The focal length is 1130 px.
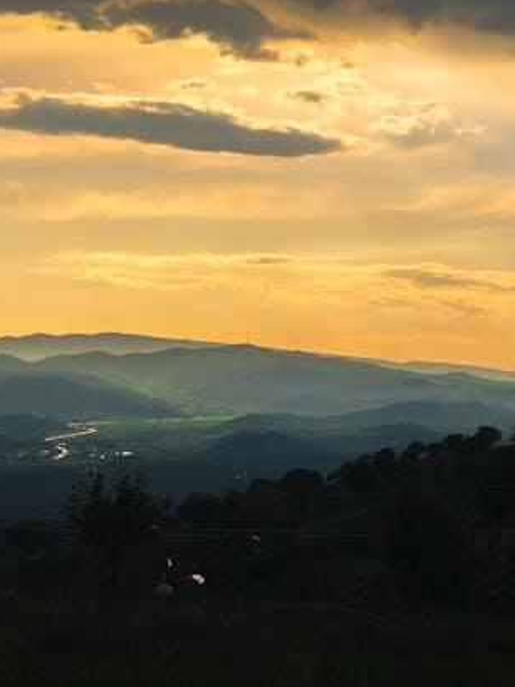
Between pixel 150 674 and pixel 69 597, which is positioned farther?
pixel 69 597

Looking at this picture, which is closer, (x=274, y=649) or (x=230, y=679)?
(x=230, y=679)

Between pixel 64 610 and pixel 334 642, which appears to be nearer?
pixel 334 642

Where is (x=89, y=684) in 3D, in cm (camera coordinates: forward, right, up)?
(3020, -453, -920)

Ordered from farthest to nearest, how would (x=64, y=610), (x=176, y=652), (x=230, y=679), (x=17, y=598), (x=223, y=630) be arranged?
(x=17, y=598) → (x=64, y=610) → (x=223, y=630) → (x=176, y=652) → (x=230, y=679)

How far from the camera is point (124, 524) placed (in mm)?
74647

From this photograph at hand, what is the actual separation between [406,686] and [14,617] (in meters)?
22.5

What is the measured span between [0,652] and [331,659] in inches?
442

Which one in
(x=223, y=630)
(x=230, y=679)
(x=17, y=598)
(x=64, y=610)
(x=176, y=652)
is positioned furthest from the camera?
(x=17, y=598)

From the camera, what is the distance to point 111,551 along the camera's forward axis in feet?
250

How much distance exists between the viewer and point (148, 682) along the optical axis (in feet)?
102

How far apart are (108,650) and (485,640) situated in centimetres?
1732

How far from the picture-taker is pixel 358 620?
55319mm

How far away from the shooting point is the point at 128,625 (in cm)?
4720

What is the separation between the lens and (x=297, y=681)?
32.5 m

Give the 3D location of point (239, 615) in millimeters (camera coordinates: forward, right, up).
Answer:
(55910, -923, -13499)

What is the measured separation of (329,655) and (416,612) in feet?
124

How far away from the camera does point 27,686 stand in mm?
29367

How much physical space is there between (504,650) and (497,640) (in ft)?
6.10

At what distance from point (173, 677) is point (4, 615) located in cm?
2101

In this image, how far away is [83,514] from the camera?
75184 millimetres

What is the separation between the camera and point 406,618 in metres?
60.7

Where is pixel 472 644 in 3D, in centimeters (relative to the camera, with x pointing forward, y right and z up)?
(4599, 865, -1214)
